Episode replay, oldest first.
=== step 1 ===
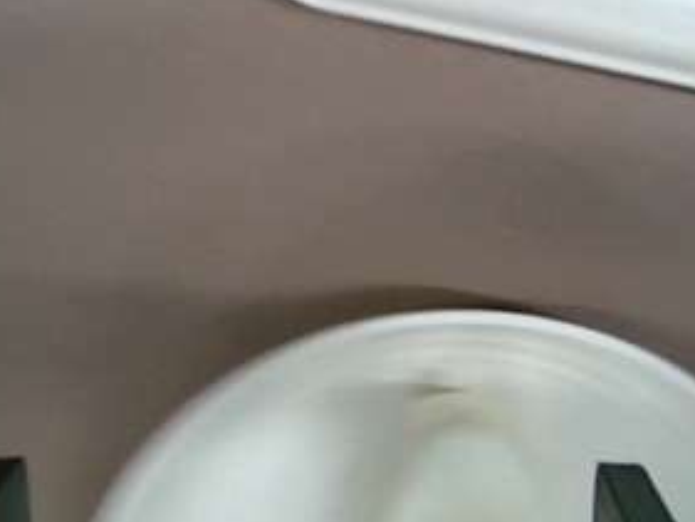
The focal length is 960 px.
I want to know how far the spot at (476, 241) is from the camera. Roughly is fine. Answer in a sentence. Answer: In this image, the depth of the spot at (476, 241) is roughly 25 cm.
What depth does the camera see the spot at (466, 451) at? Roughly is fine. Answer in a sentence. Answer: Looking through the camera, the spot at (466, 451) is about 25 cm away.
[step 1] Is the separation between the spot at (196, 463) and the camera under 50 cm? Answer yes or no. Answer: yes
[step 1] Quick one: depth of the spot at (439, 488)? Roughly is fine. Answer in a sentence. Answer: By my estimate, the spot at (439, 488) is 25 cm from the camera.
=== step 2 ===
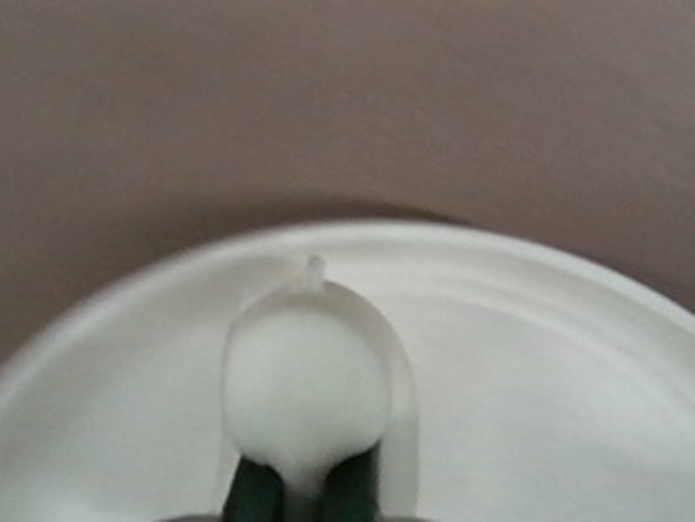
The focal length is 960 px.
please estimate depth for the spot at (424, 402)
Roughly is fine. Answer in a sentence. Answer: From the lens, the spot at (424, 402) is about 20 cm away.
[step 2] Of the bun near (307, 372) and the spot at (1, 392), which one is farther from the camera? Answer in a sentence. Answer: In terms of distance to the camera, between the spot at (1, 392) and the bun near (307, 372) the larger belongs to the spot at (1, 392).
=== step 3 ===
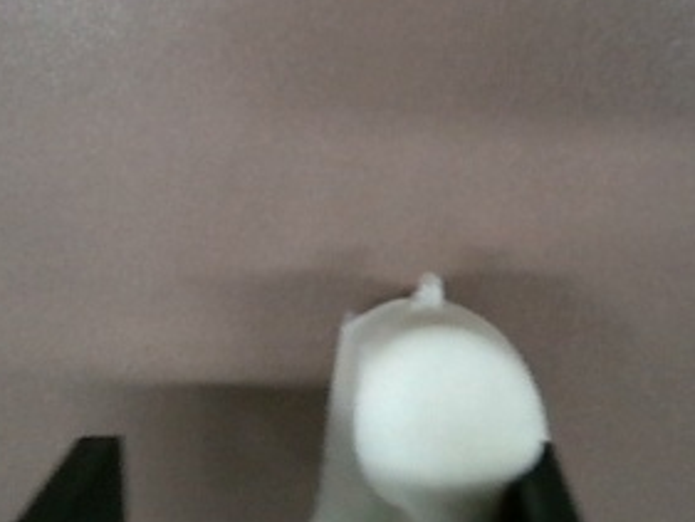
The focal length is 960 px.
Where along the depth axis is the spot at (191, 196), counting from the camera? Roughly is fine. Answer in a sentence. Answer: In camera coordinates, the spot at (191, 196) has a depth of 17 cm.
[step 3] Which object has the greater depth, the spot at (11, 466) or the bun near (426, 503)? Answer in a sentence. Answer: Of the spot at (11, 466) and the bun near (426, 503), the one sitting further away is the spot at (11, 466).
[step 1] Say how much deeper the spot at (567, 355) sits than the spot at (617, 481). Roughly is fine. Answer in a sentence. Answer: Depth-wise, the spot at (567, 355) exceeds the spot at (617, 481) by 10 cm.
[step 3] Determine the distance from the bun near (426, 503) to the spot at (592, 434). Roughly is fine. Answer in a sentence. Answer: Taking depth into account, the bun near (426, 503) and the spot at (592, 434) are 5 cm apart.
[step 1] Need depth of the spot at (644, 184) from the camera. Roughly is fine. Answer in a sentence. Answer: The spot at (644, 184) has a depth from the camera of 25 cm.
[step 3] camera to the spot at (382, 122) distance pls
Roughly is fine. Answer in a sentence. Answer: The distance from the camera to the spot at (382, 122) comes out to 16 cm.
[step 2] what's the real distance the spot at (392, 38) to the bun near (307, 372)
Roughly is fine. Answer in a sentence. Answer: The 3D distance between the spot at (392, 38) and the bun near (307, 372) comes to 7 cm.
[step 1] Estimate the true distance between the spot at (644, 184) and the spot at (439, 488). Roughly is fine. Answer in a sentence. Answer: The actual distance between the spot at (644, 184) and the spot at (439, 488) is close to 10 cm.
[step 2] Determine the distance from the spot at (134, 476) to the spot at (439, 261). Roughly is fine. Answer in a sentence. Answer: The spot at (439, 261) lies at a distance from the spot at (134, 476) of about 8 cm.
